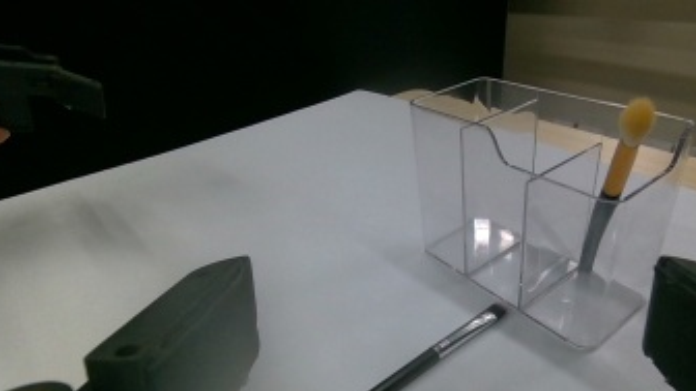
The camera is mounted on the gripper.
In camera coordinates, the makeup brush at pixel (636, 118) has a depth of 12.7 centimetres.
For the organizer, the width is 13.0 centimetres.
